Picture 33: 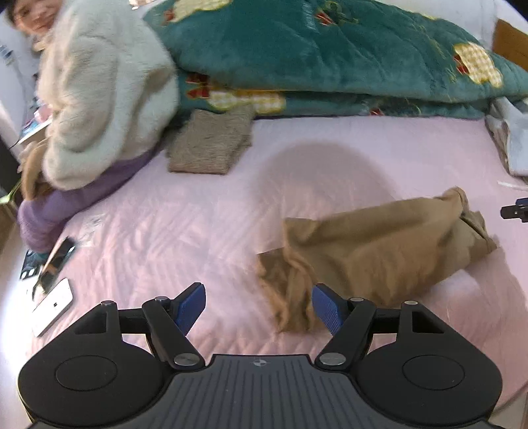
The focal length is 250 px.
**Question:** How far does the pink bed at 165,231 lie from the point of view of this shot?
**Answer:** 18.6 in

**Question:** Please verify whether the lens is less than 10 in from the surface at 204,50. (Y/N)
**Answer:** N

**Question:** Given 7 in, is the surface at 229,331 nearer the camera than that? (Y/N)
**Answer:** N

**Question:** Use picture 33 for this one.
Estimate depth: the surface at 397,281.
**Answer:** 11.5 in

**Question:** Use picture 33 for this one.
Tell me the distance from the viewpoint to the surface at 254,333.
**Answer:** 13.0 in

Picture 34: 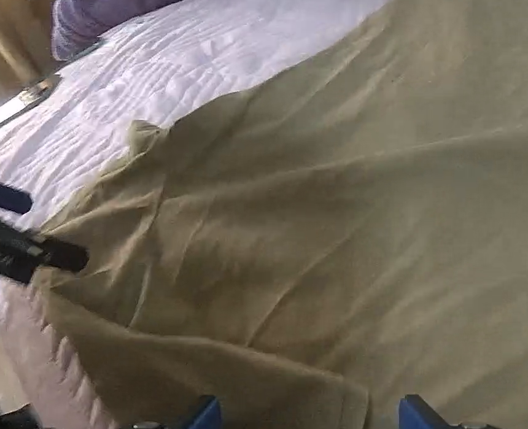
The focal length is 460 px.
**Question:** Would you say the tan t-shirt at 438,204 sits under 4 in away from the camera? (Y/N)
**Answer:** N

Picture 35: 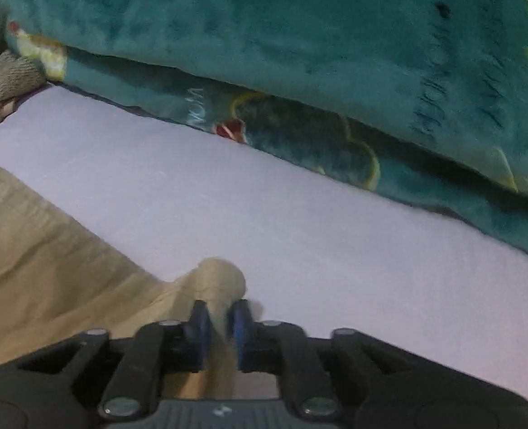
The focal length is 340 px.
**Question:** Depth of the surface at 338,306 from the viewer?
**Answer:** 9.4 in

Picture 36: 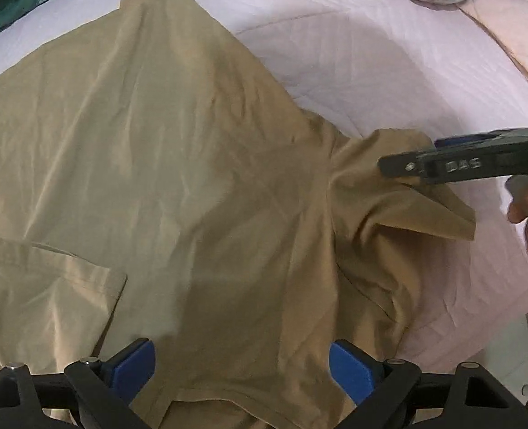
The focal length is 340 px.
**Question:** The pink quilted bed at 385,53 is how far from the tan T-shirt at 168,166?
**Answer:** 12.4 in

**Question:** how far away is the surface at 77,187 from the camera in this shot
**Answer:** 12.1 in

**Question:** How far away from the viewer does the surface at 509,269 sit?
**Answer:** 11.7 in

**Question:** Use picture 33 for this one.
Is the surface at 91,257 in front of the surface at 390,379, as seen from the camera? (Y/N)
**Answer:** N

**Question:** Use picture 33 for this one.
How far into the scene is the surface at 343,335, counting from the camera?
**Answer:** 2.9 in

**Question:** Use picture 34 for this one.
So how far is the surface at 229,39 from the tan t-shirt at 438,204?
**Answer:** 15.6 in

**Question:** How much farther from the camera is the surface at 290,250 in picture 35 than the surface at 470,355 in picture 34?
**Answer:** 4.0 in

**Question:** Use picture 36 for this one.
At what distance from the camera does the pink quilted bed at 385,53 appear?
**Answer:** 15.7 in

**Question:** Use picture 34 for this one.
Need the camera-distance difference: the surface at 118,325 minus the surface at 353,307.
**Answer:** 1.8 in

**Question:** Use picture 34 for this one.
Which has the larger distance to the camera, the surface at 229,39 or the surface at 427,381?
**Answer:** the surface at 229,39

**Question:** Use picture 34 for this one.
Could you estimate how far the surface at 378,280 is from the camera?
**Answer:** 8.3 in

